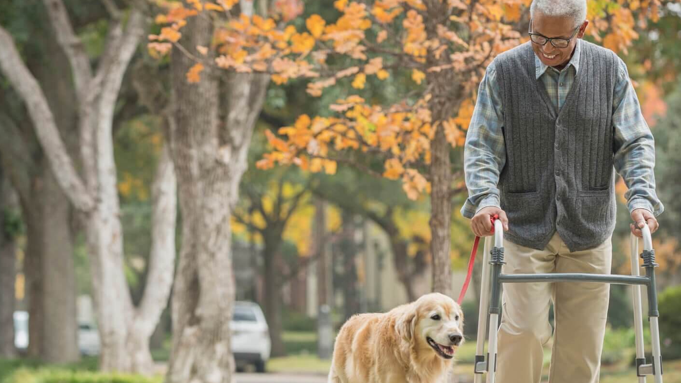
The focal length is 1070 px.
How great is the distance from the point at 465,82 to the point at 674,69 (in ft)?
38.7

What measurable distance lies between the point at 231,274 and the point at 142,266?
1667 inches

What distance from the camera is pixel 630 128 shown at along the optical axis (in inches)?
211

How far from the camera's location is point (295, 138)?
33.2ft

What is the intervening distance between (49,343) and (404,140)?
1172 centimetres

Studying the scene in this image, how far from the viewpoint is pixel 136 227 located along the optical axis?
35363 millimetres

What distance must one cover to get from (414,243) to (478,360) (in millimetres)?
31718

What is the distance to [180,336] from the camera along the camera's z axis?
14265 mm

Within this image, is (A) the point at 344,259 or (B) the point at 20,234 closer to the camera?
(B) the point at 20,234

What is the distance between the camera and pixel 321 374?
84.7ft

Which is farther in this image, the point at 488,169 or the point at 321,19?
the point at 321,19

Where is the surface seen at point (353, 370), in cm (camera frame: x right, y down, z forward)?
(8, 107, 643)

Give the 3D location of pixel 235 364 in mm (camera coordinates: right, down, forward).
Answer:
(-2723, 4494, 27751)

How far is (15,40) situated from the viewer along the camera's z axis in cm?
1923

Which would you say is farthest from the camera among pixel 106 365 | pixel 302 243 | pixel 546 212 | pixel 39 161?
pixel 302 243

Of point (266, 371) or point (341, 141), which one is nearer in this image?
point (341, 141)

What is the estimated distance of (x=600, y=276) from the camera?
489 cm

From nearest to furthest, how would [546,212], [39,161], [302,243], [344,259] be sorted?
[546,212]
[39,161]
[344,259]
[302,243]

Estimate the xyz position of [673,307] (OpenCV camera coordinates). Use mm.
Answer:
(7180, 2498, 23254)

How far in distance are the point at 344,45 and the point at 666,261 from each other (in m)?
24.7

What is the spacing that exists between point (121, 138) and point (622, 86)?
76.6ft

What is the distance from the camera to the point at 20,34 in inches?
746

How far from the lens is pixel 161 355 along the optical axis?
3462 cm
